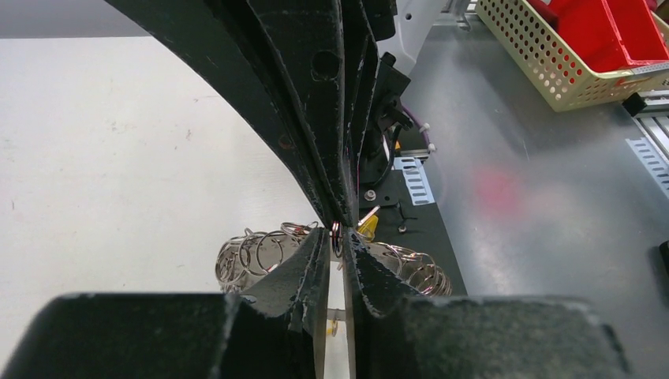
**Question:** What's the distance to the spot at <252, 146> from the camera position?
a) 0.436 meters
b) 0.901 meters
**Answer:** a

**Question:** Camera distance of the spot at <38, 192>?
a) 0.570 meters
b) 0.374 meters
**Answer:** b

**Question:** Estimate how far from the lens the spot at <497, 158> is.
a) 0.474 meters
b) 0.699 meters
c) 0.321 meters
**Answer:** a

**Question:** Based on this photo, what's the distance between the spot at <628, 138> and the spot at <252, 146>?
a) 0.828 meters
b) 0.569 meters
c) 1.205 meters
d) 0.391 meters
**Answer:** b

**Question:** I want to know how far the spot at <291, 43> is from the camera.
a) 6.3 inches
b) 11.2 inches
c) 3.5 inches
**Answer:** c

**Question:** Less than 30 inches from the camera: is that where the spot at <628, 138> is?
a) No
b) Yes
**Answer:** b

